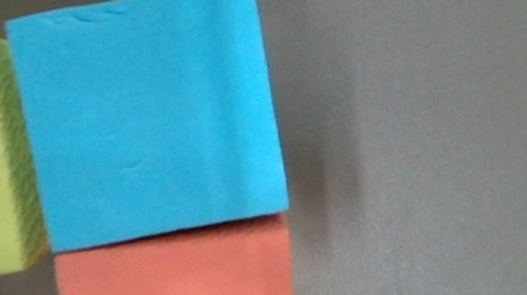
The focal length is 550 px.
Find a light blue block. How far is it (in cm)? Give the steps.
Position in the image: (146, 91)
Edge pixels: (29, 137), (268, 92)
Size in pixels = sqrt((268 - 29)**2 + (137 - 92)**2) = 243 px
Actual size ~ 6.0 cm
Distance from the camera = focal length * actual size / size in pixels = 550 * 6.0 / 243 = 13.6 cm
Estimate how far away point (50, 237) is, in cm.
13.5
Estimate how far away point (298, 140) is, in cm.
19.6
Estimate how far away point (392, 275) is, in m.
0.20
